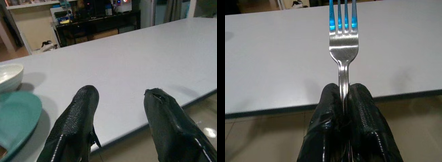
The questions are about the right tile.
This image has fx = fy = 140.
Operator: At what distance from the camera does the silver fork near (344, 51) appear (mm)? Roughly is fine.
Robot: From the lens, the silver fork near (344, 51) is about 114 mm away.
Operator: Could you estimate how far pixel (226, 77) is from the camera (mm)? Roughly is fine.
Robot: The camera sees pixel (226, 77) at a depth of 289 mm.
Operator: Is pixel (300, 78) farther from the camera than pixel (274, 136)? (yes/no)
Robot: no
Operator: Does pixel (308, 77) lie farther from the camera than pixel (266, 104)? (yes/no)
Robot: yes
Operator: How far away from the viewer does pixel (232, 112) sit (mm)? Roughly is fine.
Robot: From the lens, pixel (232, 112) is about 216 mm away.
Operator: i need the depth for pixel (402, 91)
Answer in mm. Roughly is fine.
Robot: The distance between the lens and pixel (402, 91) is 216 mm.
